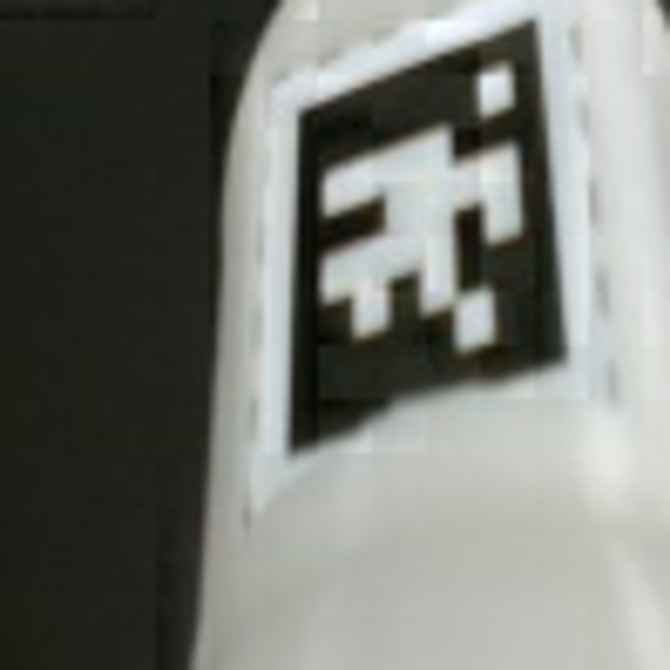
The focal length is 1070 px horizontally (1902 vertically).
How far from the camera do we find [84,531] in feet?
0.74

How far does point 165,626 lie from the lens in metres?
0.22

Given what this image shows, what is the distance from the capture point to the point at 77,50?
0.26 meters

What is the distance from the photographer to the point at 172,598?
222 mm

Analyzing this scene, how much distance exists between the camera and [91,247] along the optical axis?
242mm

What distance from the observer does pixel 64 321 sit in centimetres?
23.7

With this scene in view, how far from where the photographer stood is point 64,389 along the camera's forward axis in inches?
9.15

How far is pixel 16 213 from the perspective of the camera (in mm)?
243

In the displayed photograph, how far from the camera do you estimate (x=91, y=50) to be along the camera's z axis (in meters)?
0.26
